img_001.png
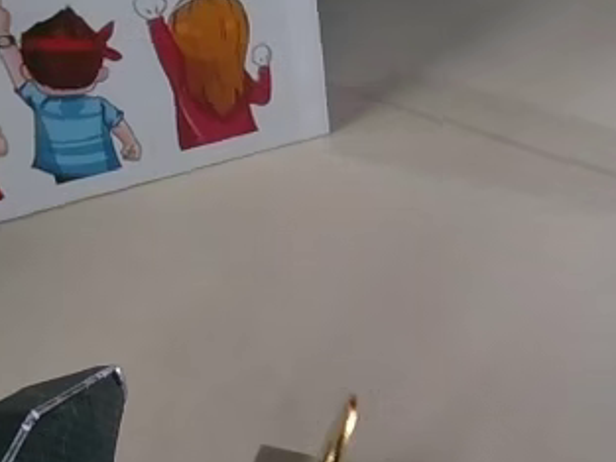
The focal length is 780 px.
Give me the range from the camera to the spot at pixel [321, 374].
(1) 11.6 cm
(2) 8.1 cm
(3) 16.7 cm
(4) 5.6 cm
(3)
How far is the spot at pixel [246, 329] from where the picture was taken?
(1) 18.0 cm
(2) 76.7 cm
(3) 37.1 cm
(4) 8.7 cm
(1)
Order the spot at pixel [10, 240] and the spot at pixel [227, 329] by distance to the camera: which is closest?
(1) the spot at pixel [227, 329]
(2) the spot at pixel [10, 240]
(1)
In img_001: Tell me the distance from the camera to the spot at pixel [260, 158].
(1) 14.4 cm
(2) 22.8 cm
(2)
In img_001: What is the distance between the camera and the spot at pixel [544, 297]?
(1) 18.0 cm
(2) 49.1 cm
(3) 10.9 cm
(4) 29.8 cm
(1)
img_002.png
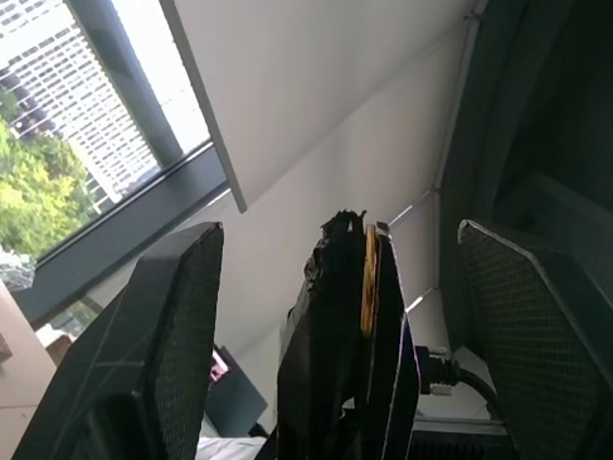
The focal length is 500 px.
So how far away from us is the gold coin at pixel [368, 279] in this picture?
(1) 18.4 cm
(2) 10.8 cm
(2)
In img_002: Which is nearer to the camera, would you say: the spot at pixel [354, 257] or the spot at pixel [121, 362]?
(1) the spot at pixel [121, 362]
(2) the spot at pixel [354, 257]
(1)
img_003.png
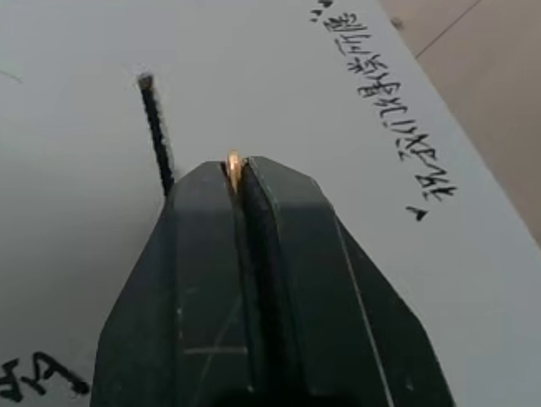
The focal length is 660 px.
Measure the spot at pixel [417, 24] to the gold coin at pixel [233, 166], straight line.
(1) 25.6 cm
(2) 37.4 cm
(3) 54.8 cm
(1)
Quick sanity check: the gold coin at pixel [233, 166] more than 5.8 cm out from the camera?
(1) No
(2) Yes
(2)
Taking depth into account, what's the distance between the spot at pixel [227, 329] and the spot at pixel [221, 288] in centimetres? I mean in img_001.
1.4 cm
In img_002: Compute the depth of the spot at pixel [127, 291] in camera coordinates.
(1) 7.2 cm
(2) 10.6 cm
(1)
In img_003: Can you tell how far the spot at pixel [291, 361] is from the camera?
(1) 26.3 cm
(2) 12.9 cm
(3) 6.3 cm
(3)
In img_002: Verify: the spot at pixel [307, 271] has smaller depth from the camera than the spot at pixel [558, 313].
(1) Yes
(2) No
(2)
